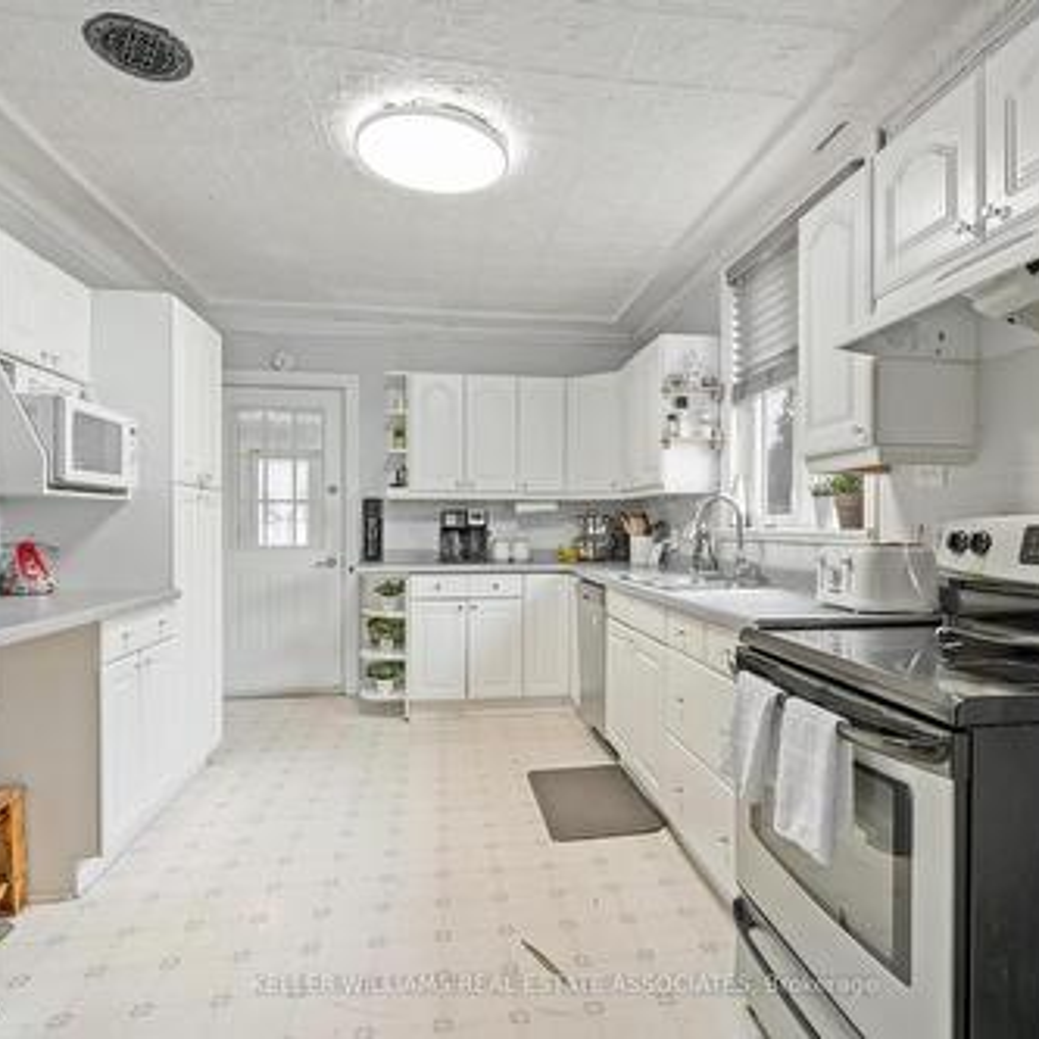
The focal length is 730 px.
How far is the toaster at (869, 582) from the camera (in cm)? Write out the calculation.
Edges: (814, 577), (936, 577)
True span ~ 33.8 cm
Apparent span = 936 - 814 = 122 px
Distance from the camera = focal length * true span / apparent span = 730 * 33.8 / 122 = 202.2 cm
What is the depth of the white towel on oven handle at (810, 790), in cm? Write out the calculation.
Edges: (817, 705), (805, 854)
True span ~ 28.1 cm
Apparent span = sqrt((817 - 805)**2 + (854 - 705)**2) = 149 px
Distance from the camera = focal length * true span / apparent span = 730 * 28.1 / 149 = 137.7 cm
